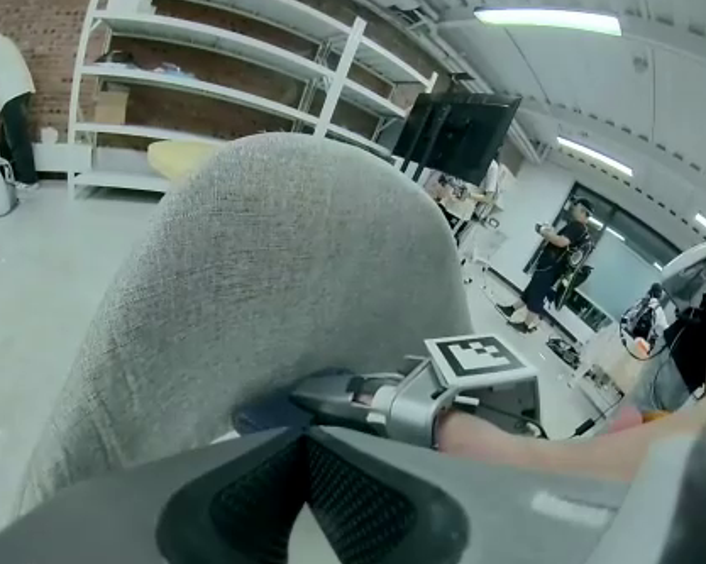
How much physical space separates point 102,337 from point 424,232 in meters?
0.248

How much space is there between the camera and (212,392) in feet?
0.542

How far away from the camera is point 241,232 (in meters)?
0.143

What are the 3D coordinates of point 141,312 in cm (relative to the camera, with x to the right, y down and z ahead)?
(-10.4, 1.4, 9.9)

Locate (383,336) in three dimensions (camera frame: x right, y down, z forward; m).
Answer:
(0.032, 0.055, 0.260)

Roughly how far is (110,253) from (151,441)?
1442mm

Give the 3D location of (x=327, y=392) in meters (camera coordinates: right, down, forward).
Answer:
(-0.019, 0.090, 0.197)

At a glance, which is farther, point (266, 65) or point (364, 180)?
point (266, 65)

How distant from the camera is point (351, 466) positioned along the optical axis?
74mm

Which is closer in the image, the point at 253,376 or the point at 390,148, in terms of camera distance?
the point at 253,376

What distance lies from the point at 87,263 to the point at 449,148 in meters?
2.271

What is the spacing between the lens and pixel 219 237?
0.434ft

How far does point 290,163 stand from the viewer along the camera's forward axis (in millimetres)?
154

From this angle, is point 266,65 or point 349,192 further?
point 266,65

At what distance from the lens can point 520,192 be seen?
4.726 meters

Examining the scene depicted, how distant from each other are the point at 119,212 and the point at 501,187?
17.459 feet

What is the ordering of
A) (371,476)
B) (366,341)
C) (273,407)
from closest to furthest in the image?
1. (371,476)
2. (273,407)
3. (366,341)

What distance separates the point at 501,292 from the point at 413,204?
444.0cm

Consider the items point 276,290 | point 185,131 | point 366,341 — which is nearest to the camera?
point 276,290

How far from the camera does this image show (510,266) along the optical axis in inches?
195.73

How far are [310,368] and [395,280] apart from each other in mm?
116

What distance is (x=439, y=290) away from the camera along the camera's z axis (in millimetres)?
260

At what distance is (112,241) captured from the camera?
105.4cm
